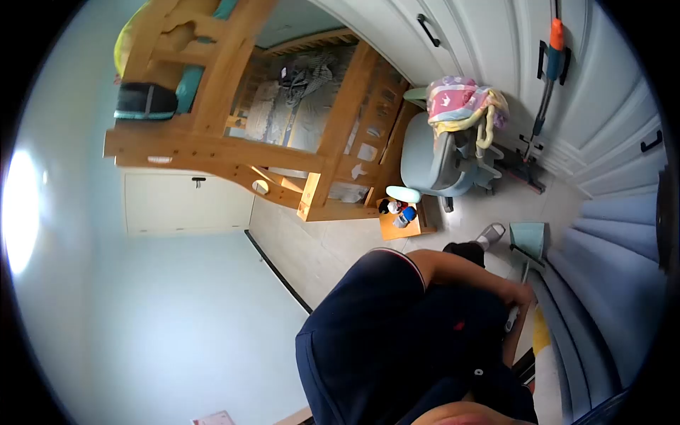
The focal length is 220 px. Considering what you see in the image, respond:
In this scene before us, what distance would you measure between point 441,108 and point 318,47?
159.8 centimetres

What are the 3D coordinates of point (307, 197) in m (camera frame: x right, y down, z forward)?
(-0.153, -0.103, 1.004)

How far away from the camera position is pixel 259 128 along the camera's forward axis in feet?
7.110

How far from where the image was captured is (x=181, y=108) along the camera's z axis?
465 mm

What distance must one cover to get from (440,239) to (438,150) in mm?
953

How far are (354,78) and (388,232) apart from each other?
2.997 ft

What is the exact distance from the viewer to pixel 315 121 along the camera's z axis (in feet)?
5.260

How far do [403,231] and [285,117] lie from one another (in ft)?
4.949

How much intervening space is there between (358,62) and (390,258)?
86.1 centimetres

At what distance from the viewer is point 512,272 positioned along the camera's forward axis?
1.076 m

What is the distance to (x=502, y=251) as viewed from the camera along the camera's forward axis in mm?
1118

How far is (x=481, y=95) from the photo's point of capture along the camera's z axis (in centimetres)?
42.9

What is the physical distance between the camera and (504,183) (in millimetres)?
1050

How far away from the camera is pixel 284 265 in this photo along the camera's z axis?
2.500 m

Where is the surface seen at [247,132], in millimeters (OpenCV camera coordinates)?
(-1142, -1078, 2349)

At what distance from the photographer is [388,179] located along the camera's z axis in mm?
1315

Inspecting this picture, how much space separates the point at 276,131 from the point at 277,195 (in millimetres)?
1291

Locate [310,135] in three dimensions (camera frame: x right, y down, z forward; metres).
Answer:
(-0.242, -0.675, 1.633)
